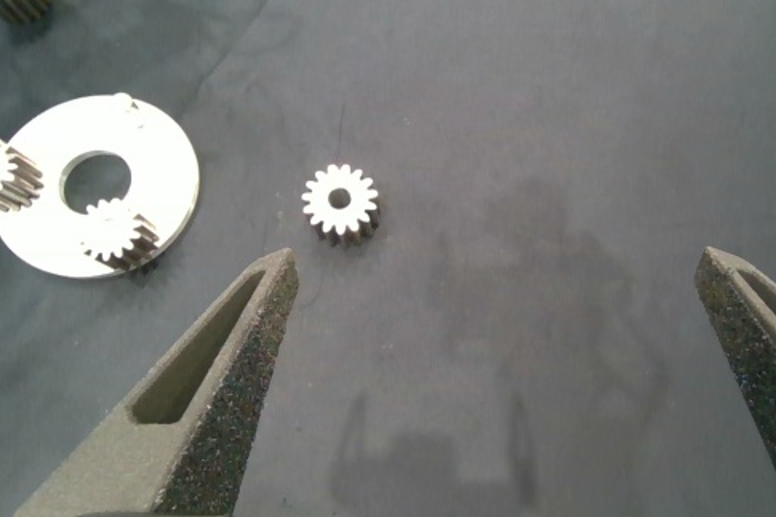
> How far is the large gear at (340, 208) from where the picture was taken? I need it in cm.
~37.2 cm
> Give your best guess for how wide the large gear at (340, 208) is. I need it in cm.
~4.8 cm
